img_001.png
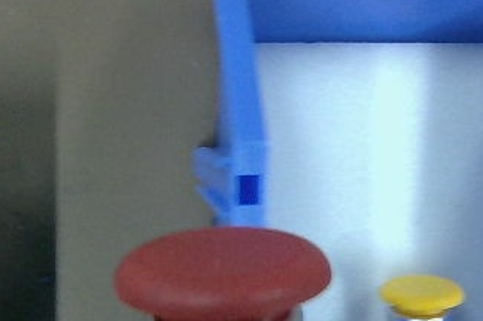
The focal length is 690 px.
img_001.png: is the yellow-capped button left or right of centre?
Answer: Right.
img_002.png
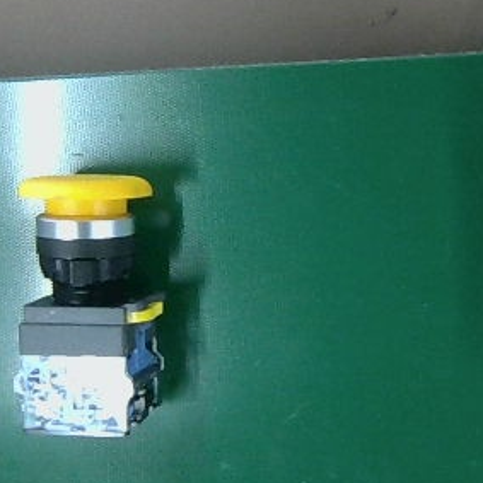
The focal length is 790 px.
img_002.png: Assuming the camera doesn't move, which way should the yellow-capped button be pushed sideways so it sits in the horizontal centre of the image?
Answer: Right.
